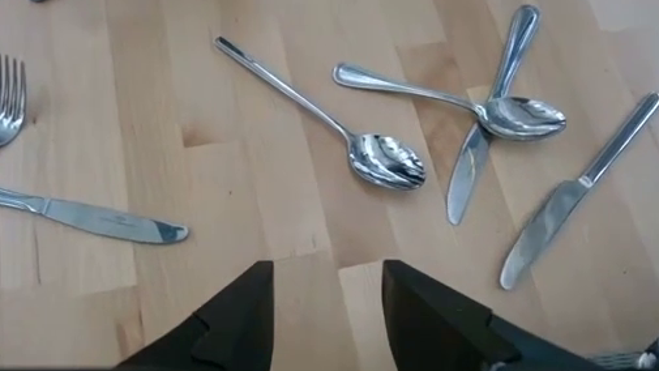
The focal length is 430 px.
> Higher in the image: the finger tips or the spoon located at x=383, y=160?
the spoon located at x=383, y=160
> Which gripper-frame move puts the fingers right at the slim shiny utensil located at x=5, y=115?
left 23.2 centimetres, then up 0.6 centimetres, then forward 23.1 centimetres
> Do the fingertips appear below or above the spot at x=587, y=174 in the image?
below
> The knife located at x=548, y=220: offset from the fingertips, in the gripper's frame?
right 18.3 centimetres, then down 6.7 centimetres, then forward 19.9 centimetres
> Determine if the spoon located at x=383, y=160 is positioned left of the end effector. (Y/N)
N
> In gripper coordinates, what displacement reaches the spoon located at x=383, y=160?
right 5.4 centimetres, then down 2.2 centimetres, then forward 20.4 centimetres
